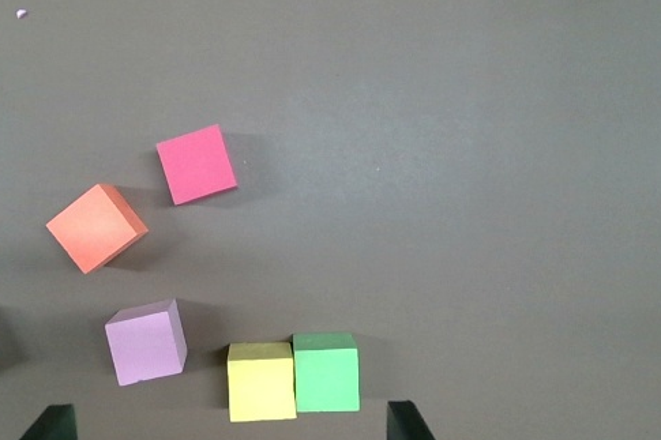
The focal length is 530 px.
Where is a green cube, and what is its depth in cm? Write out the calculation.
Position in the image: (326, 357)
Edges: (325, 332), (327, 410)
Apparent size = √((327 − 325)² + (410 − 332)²) = 78 px
Real size ≈ 7.5 cm
Distance from the camera = focal length × real size / apparent size = 530 × 7.5 / 78 = 51.0 cm
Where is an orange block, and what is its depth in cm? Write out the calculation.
Position in the image: (98, 225)
Edges: (76, 201), (117, 253)
Apparent size = √((117 − 76)² + (253 − 201)²) = 66 px
Real size ≈ 6.0 cm
Distance from the camera = focal length × real size / apparent size = 530 × 6.0 / 66 = 48.2 cm
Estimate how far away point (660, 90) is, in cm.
54.3
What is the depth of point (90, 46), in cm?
53.4
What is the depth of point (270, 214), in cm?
54.4
